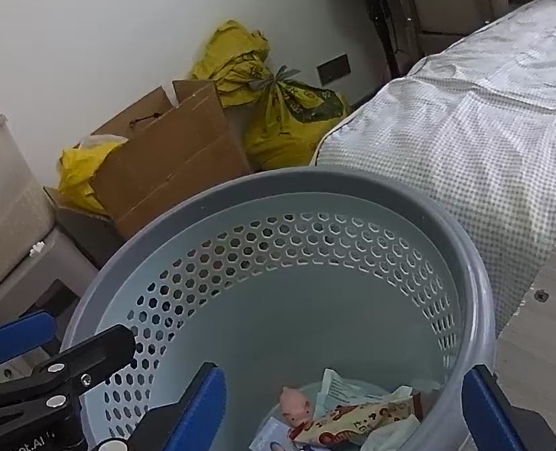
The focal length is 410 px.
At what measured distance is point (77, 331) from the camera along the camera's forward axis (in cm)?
24.9

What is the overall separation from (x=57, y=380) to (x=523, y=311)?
21.5 cm

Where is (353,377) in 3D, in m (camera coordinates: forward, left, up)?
(0.415, -0.079, -0.163)

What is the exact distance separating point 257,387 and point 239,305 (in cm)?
11.1

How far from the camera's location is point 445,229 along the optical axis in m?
0.217

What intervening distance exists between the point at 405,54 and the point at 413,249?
1.384m

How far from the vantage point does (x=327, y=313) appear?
379mm

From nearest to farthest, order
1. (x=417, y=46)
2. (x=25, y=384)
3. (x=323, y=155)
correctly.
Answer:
(x=25, y=384), (x=323, y=155), (x=417, y=46)

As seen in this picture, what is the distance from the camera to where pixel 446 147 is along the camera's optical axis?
0.472 metres

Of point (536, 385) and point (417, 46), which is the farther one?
point (417, 46)

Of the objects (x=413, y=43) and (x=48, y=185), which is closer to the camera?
(x=48, y=185)

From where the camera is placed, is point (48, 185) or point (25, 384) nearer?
point (25, 384)

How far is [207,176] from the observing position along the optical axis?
1.078 m

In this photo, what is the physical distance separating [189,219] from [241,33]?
1.100 metres

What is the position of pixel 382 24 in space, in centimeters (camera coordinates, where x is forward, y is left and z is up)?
(137.3, -36.0, 75.8)

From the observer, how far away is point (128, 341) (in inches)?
6.70

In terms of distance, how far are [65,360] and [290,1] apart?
4.954 feet

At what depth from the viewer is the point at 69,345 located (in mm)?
237

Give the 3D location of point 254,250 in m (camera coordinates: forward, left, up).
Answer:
(0.354, 0.020, -0.021)

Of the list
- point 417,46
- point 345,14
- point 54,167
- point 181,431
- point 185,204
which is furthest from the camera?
point 345,14

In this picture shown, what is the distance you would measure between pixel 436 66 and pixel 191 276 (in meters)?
0.601

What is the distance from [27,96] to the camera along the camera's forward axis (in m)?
0.985

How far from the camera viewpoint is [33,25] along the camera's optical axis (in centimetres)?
92.5
